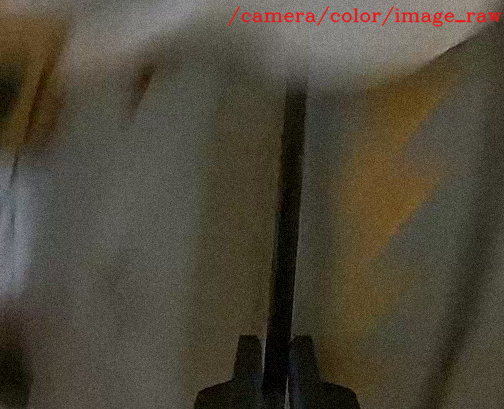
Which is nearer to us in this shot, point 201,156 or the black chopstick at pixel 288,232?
The black chopstick at pixel 288,232.
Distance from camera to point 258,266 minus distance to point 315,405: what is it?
Around 0.056 m.
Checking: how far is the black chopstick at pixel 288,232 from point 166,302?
Around 0.069 m.
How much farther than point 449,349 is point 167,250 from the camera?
Around 0.058 m.
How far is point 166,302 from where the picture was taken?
Around 0.168 m.
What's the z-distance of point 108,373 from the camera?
Around 0.195 m.
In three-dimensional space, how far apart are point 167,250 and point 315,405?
Around 0.095 m.
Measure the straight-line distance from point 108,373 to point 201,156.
Around 0.119 m.
